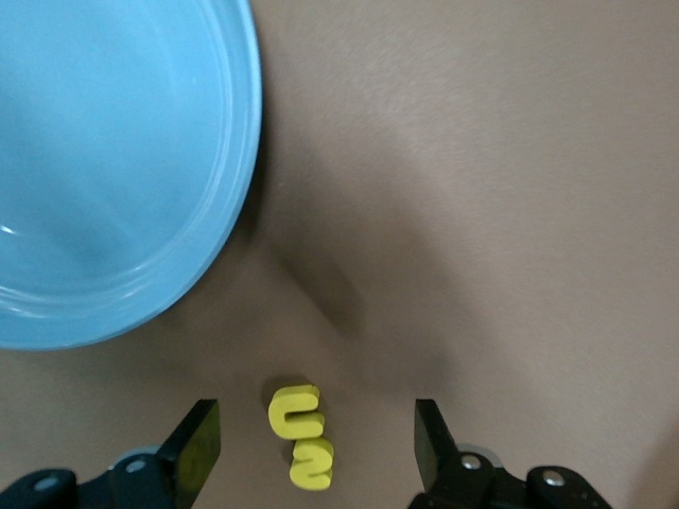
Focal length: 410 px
[request] The blue plate at pixel (116,169): how do the jaws need to move on all three axes to get there?
[reply] 81mm left, 98mm up, 9mm forward.
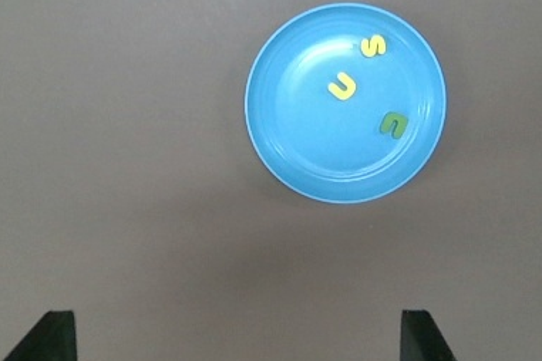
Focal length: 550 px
[request] The blue plate at pixel (300,137): how do the jaws need to move on all three axes to get there?
[reply] 36mm right, 4mm up, 396mm forward.
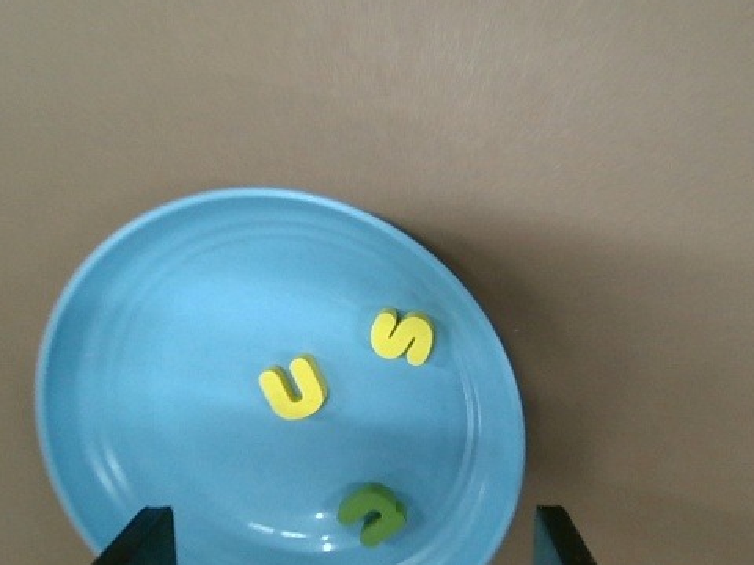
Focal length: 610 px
[request] The blue plate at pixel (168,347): how do the jaws need to move on all three axes to get there?
[reply] 84mm left, 30mm up, 91mm forward.
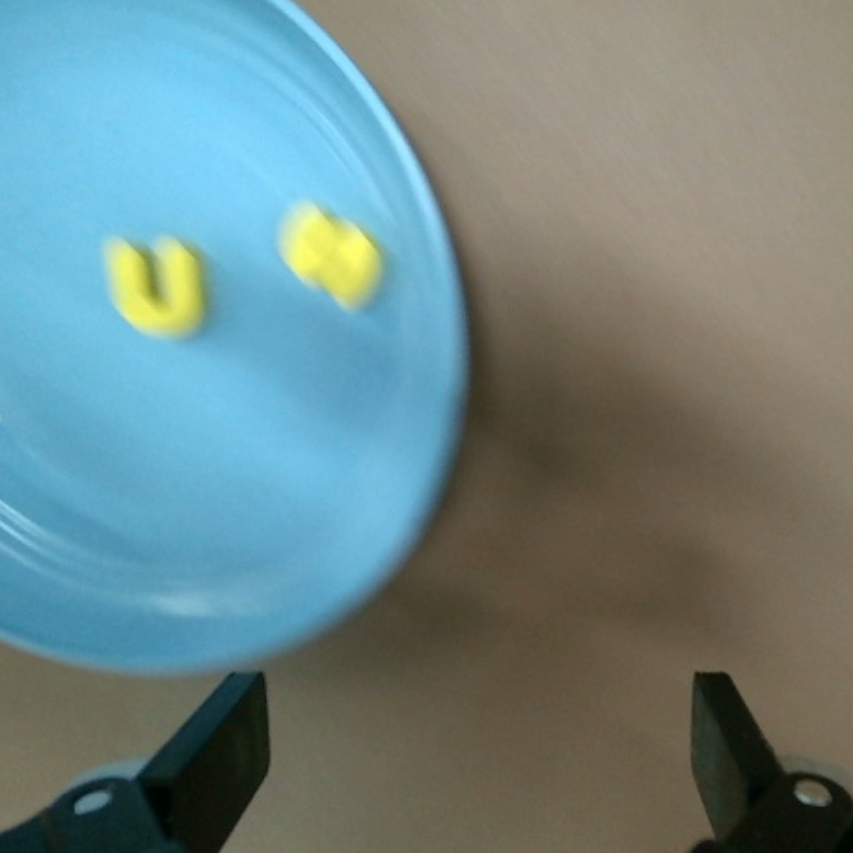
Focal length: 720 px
[request] The blue plate at pixel (36,500): how do the jaws need to move on all three axes to get there?
[reply] 138mm left, 32mm up, 55mm forward.
